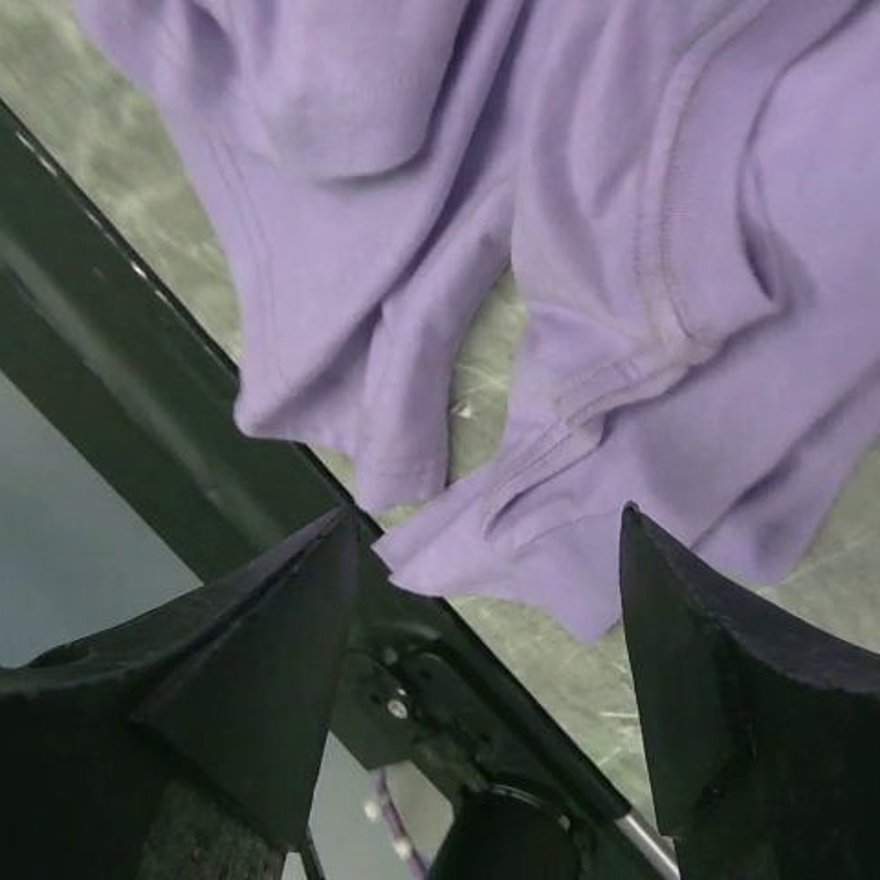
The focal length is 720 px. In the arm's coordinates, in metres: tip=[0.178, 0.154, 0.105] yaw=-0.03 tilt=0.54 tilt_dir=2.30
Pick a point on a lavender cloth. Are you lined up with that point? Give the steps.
Lavender cloth: pixel (747, 197)
Where the gripper would land: (588, 392)
Gap right in the image ≈ 0.034 m
Gap up in the image ≈ 0.055 m
Image right, in the arm's axes = (cos(yaw), sin(yaw)) = (cos(-0.03), sin(-0.03)) = (1.000, -0.030)
Image up, in the arm's axes = (-sin(yaw), cos(yaw)) = (0.030, 1.000)
Move = gap right × image right + gap up × image up = 0.034 × (1.000, -0.030) + 0.055 × (0.030, 1.000) = (0.036, 0.054) m
Goal = tip + move = (0.178, 0.154) + (0.036, 0.054) = (0.214, 0.208) m
Length of the move = √(0.036² + 0.054²) = 0.065 m
Lined up (within 0.02 m)? 0.065 ≥ 0.02, so no
